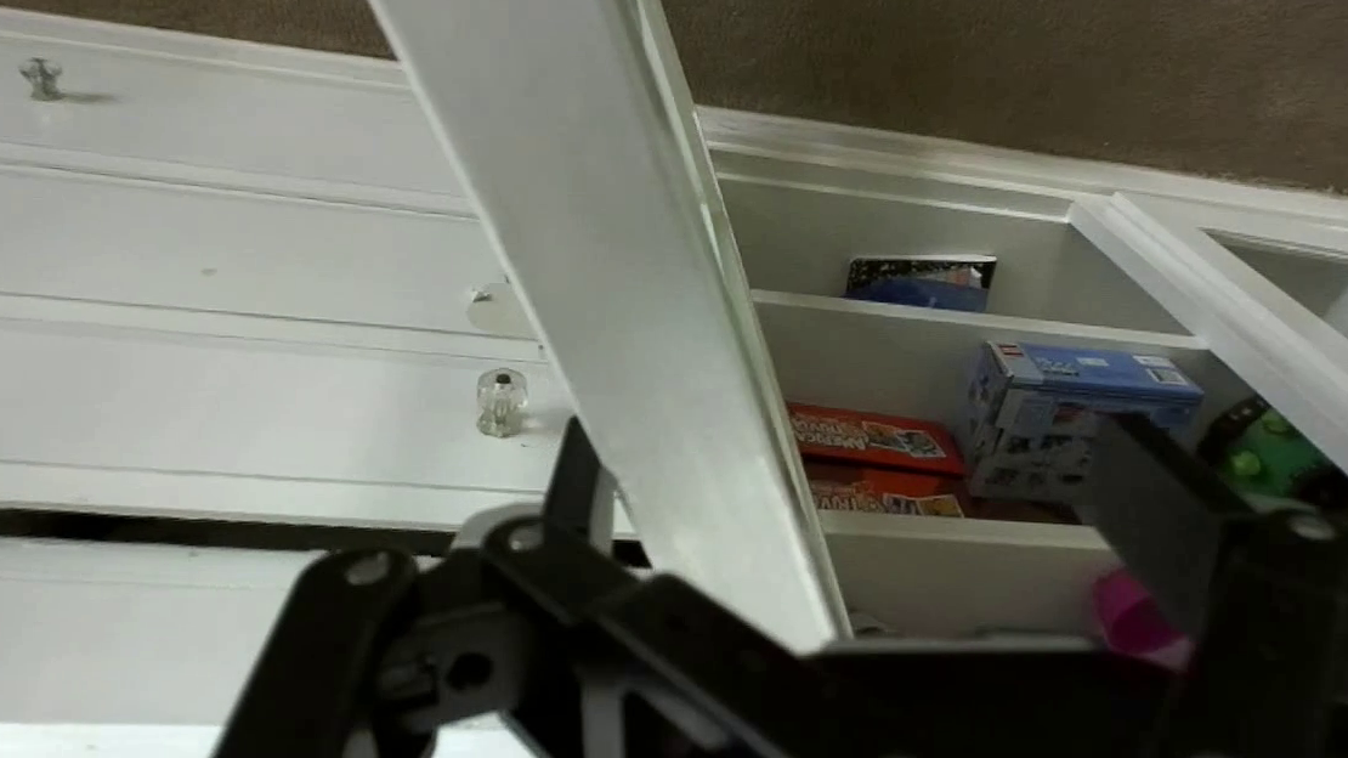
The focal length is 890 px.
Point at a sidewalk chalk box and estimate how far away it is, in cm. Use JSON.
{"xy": [1048, 389], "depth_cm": 79.5}
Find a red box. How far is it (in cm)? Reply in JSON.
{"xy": [859, 437], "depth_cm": 83.3}
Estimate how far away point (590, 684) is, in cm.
9.5
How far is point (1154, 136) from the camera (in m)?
1.204
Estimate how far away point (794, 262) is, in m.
1.116
